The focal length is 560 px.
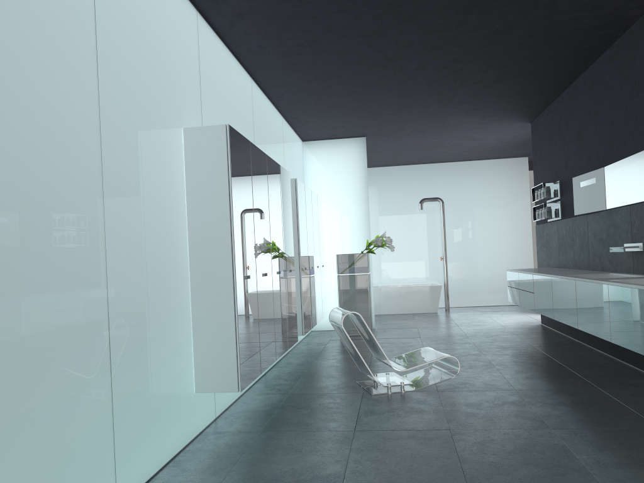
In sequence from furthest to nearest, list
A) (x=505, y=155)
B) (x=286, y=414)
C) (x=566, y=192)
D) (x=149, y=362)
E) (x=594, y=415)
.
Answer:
(x=505, y=155) → (x=566, y=192) → (x=286, y=414) → (x=594, y=415) → (x=149, y=362)

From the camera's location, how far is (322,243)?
34.0 feet

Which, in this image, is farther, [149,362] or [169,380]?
[169,380]

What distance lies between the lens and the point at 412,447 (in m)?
4.11

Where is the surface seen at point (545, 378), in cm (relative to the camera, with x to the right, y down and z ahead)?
(243, 136, 607)

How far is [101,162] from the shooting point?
332 centimetres

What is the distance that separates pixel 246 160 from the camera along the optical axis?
16.8 feet

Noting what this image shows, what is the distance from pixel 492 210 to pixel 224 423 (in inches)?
436

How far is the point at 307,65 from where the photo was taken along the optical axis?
6.81 metres

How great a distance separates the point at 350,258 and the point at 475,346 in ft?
9.33

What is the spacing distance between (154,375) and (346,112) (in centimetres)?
629

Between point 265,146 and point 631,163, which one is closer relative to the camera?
point 631,163

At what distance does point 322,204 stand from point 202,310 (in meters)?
6.64

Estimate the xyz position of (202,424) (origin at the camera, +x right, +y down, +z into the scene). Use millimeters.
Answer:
(-1025, 1464, 4770)

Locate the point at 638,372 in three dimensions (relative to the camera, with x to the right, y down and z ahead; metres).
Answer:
(3.49, 1.31, 6.15)

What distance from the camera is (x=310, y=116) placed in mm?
9239

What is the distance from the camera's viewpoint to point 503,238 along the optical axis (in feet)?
46.9

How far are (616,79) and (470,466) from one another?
510 centimetres

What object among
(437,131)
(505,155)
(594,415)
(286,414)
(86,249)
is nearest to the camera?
(86,249)

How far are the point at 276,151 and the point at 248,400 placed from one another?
411cm

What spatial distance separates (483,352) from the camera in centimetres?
783

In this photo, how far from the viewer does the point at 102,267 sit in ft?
10.7
